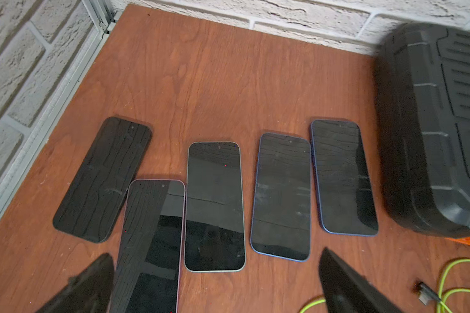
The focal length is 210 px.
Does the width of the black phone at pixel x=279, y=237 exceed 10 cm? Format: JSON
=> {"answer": false}
